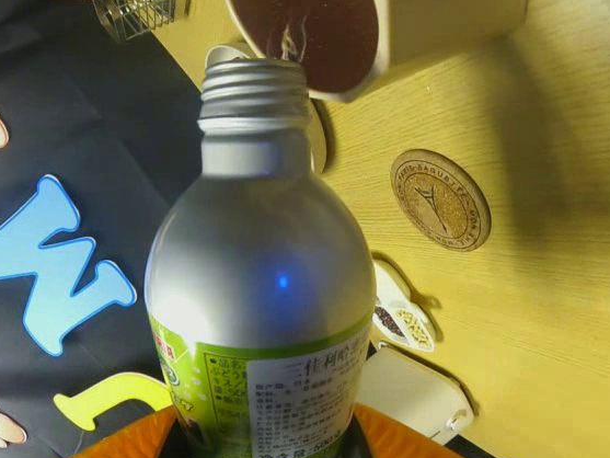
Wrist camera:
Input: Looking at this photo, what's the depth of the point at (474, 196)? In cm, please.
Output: 23.5 centimeters
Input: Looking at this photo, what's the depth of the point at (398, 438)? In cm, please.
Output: 10.1 centimeters
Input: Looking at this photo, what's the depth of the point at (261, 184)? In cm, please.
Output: 8.1 centimeters
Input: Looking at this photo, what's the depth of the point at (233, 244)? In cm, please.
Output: 7.4 centimeters
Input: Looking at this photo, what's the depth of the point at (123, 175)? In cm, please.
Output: 61.9 centimeters
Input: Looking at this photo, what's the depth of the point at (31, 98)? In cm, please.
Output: 55.4 centimeters
